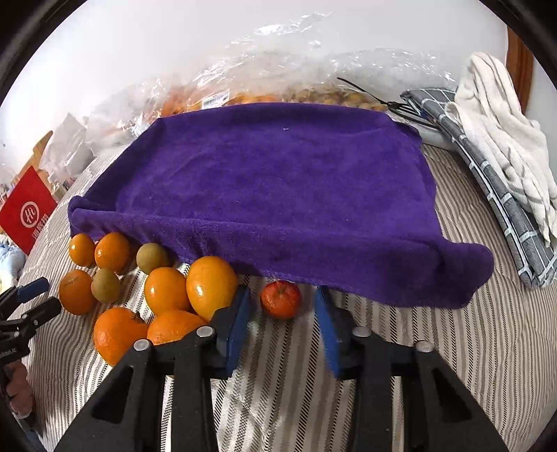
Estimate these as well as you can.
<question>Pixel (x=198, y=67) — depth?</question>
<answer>~12 in.</answer>
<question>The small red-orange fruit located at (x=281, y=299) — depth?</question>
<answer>~4 in.</answer>
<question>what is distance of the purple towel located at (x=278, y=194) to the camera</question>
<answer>~7 in.</answer>
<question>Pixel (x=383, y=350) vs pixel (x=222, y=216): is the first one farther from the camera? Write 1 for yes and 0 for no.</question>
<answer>0</answer>
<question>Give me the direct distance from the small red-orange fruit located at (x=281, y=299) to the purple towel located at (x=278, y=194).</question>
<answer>~4 in.</answer>
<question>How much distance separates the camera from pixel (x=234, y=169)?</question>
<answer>~8 in.</answer>
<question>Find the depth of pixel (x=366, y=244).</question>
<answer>~4 in.</answer>
